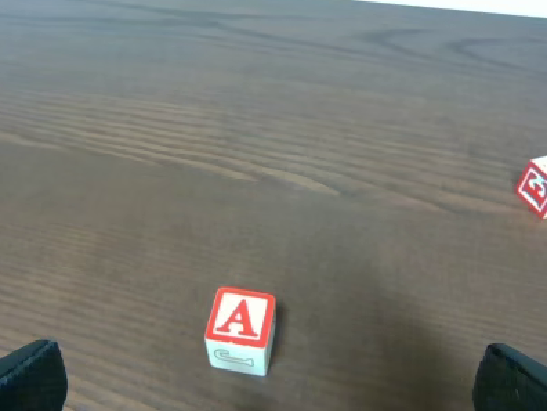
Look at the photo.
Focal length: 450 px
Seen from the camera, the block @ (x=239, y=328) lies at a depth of 215 millimeters.
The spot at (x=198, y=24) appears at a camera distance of 510 millimeters.
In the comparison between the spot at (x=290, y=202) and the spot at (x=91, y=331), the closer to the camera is the spot at (x=91, y=331).
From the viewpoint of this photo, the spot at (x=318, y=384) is 227 millimeters away.
